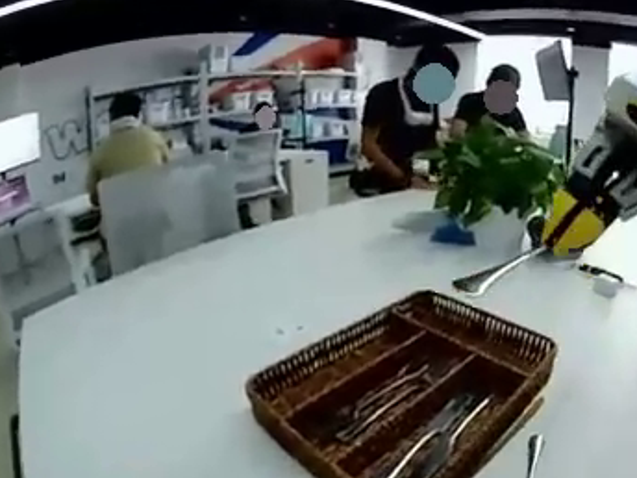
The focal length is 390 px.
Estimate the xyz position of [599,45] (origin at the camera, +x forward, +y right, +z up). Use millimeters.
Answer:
(3654, 3338, 2753)

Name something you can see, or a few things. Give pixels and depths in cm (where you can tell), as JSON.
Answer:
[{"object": "potted plant", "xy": [493, 188], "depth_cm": 81.9}, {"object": "wicker tray", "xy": [404, 408]}, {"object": "white tabletop", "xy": [173, 389], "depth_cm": 51.3}]

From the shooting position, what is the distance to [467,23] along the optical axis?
505.8cm

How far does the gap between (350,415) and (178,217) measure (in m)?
1.00

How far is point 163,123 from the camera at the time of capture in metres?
4.43

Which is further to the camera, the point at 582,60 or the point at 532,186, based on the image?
the point at 582,60

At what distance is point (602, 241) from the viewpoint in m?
0.98

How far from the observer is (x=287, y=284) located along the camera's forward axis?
0.81 meters

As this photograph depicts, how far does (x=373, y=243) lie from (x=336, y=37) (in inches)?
210.40

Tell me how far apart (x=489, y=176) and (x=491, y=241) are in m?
0.19

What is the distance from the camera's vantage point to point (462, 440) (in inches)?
14.49

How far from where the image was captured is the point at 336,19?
504.5cm

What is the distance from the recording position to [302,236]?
111.0cm

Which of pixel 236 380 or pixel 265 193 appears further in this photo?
pixel 265 193

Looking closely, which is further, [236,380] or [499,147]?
[499,147]

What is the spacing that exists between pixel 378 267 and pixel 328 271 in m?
0.11

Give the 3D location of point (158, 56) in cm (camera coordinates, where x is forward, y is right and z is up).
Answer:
(419.6, -205.2, 230.0)

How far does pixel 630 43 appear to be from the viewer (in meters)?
3.27
